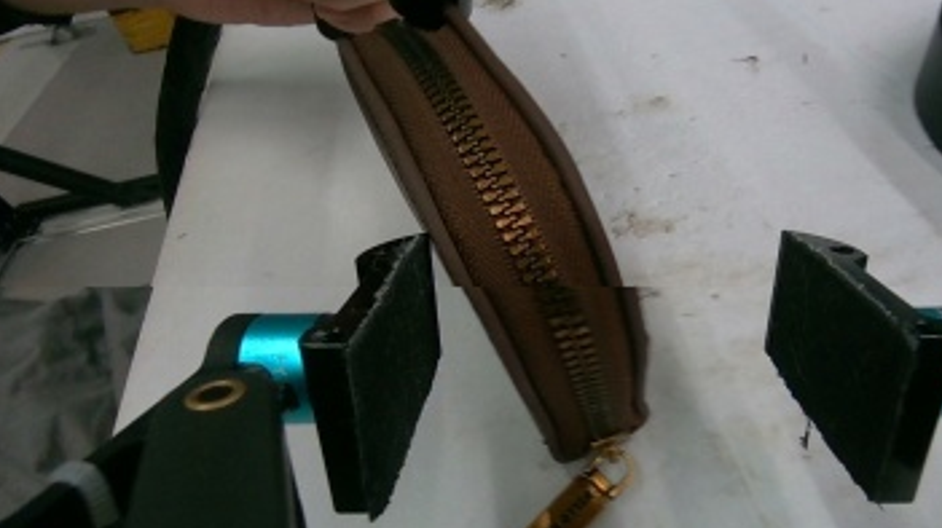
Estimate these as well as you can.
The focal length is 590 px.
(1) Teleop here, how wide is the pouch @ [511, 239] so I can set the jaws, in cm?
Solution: 3.5
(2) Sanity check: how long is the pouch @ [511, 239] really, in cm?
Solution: 11.2
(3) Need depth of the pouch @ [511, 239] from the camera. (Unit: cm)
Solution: 12.3
